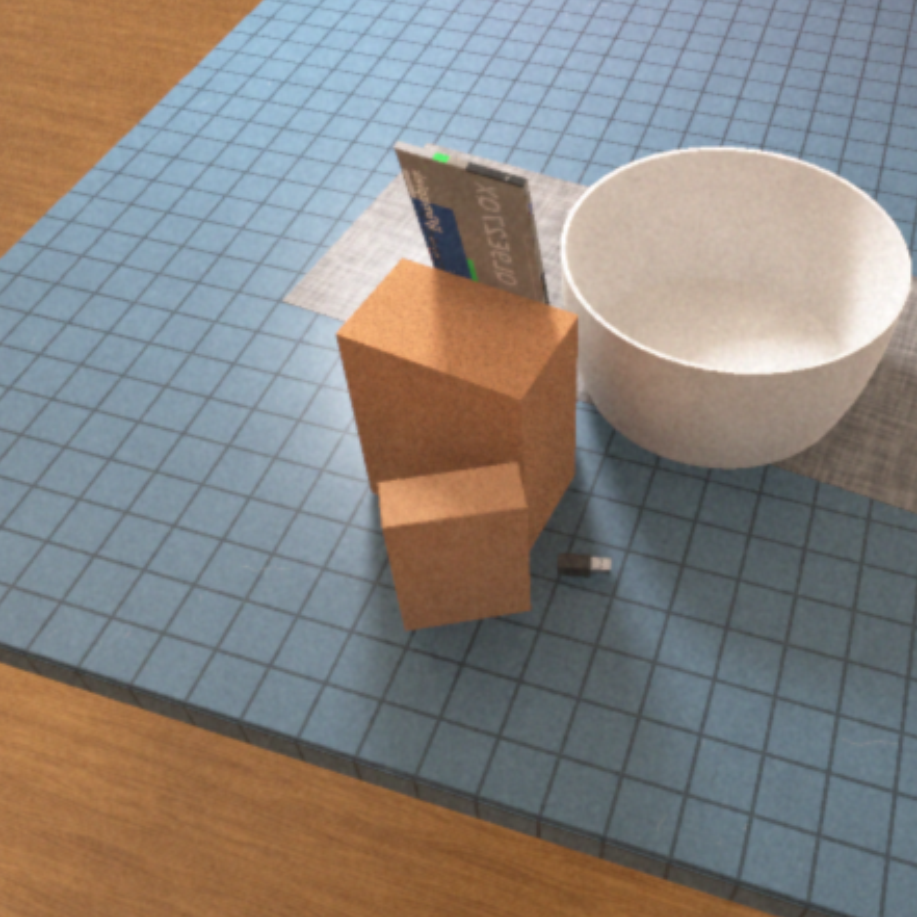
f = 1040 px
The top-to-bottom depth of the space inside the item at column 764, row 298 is 10 centimetres.
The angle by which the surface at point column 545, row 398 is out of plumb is 0°.
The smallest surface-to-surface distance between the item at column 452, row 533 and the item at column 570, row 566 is 2 centimetres.
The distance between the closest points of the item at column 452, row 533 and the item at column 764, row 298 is 11 centimetres.
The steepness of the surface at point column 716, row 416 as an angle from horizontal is 84°.
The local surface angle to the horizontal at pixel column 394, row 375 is 90°.
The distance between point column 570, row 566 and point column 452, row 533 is 11 centimetres.
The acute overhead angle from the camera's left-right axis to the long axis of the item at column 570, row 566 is 8°.
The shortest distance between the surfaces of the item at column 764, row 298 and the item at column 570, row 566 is 9 centimetres.
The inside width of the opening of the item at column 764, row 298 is 22 centimetres.
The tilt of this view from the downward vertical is 39°.
